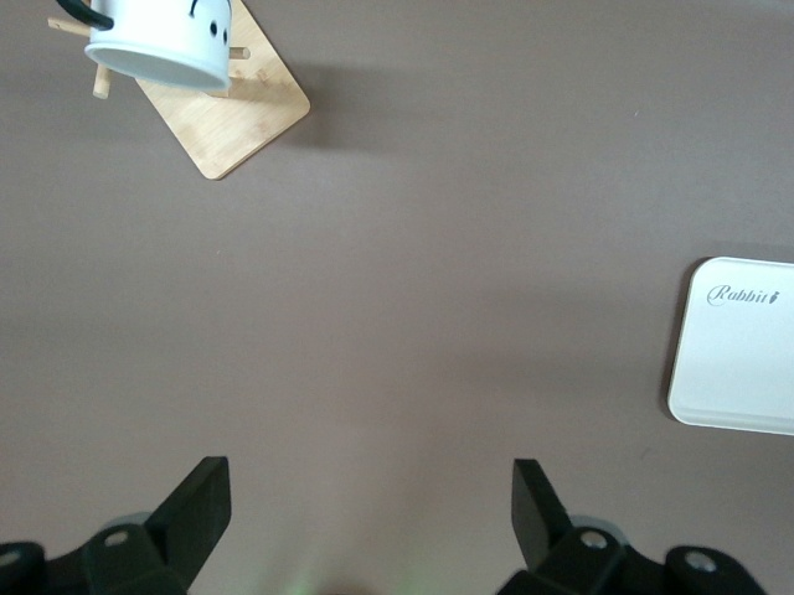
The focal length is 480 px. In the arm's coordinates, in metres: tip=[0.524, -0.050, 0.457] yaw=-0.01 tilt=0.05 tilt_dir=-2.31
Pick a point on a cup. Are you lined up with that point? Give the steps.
Cup: at (166, 42)
Going straight down, the gripper lands at: (406, 304)
Offset right in the image ≈ -0.144 m
Offset up in the image ≈ 0.213 m
Image right, in the arm's axes = (cos(yaw), sin(yaw)) = (cos(-0.01), sin(-0.01)) = (1.000, -0.010)
Image up, in the arm's axes = (-sin(yaw), cos(yaw)) = (0.010, 1.000)
Move = offset right · image right + offset up · image up = -0.144 · (1.000, -0.010) + 0.213 · (0.010, 1.000) = (-0.142, 0.214) m
Goal = tip + move = (0.524, -0.050) + (-0.142, 0.214) = (0.382, 0.164) m
Distance to move = √((-0.142)² + 0.214²) = 0.257 m
Lined up (within 0.02 m)? 0.257 ≥ 0.02, so no
